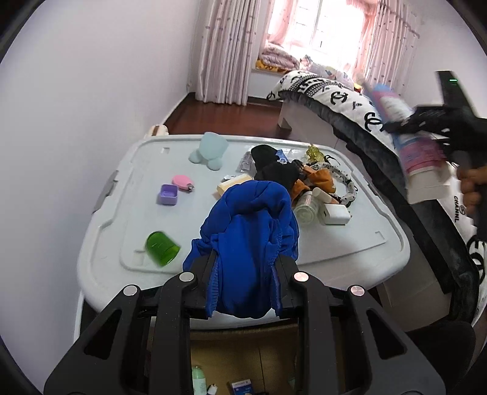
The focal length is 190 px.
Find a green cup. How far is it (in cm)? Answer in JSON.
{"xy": [161, 248], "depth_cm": 21.9}
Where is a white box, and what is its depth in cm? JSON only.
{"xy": [335, 214], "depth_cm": 31.9}
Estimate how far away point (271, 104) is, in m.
2.088
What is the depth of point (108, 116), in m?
0.487
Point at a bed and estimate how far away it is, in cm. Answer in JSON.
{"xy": [359, 103], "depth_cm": 58.6}
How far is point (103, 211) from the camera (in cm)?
25.6
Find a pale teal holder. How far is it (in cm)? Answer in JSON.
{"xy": [210, 150], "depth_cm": 39.7}
